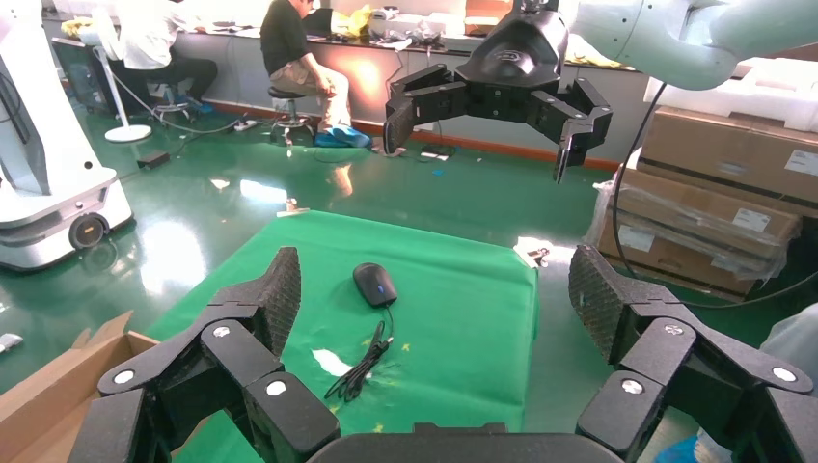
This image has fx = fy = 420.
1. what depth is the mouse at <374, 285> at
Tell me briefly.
Roughly 75.6cm.
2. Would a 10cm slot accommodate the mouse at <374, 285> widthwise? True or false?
true
